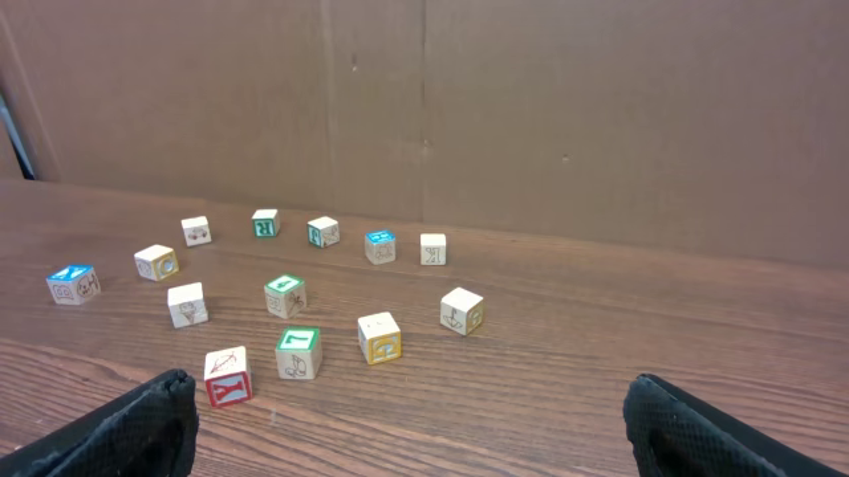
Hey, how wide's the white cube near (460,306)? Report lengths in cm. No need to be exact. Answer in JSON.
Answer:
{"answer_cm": 4}
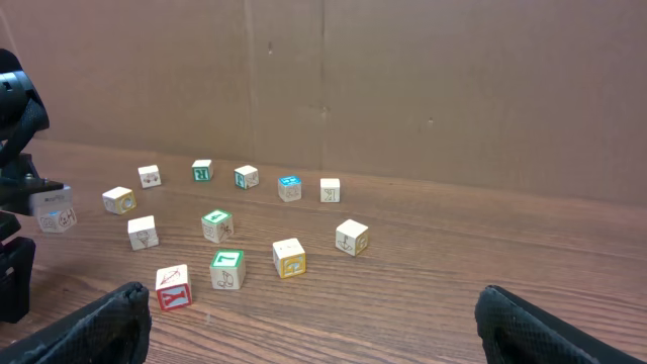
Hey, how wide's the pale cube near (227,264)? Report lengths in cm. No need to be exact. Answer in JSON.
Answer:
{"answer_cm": 4}
